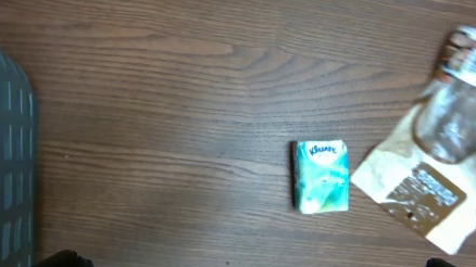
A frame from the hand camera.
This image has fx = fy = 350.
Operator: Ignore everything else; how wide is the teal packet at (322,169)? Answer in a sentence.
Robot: A grasp on the teal packet at (322,169) requires a jaw opening of about 5.4 cm.
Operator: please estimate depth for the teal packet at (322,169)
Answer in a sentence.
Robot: The teal packet at (322,169) sits 35.5 cm from the camera.
